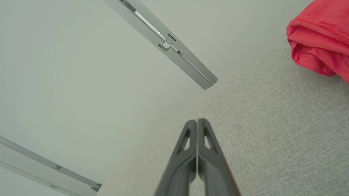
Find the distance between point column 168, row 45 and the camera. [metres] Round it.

about 0.73 m

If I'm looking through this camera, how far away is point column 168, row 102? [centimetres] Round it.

about 87 cm

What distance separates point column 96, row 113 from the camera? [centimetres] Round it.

about 94 cm

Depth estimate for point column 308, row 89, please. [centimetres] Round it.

about 23 cm

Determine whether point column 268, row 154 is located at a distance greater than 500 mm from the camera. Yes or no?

no

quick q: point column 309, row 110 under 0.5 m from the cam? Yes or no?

yes

